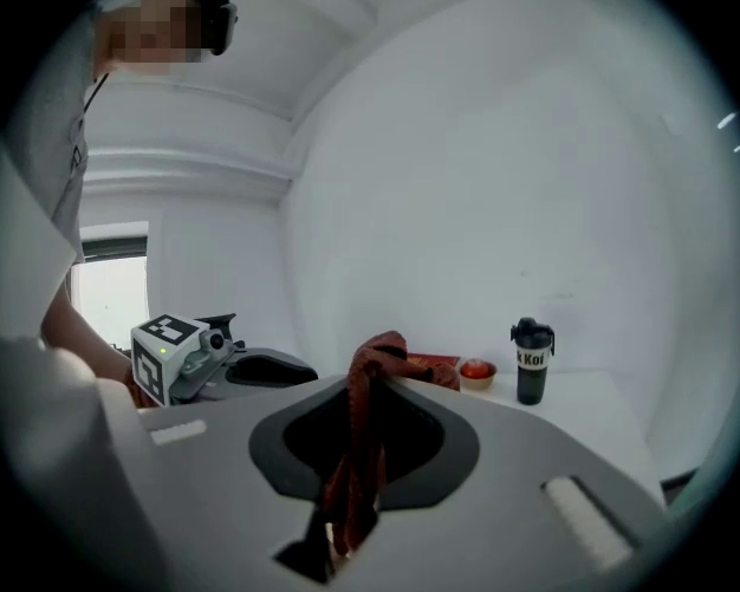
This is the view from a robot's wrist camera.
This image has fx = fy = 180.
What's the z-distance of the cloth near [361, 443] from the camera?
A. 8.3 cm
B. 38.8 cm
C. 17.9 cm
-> A
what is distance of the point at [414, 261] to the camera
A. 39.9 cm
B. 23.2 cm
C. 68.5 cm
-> C
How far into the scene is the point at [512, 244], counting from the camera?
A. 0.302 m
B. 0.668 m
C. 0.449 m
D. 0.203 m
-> C
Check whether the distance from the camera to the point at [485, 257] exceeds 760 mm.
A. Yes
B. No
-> B
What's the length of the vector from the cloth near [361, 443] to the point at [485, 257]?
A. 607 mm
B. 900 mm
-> A
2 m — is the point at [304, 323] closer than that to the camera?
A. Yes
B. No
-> A
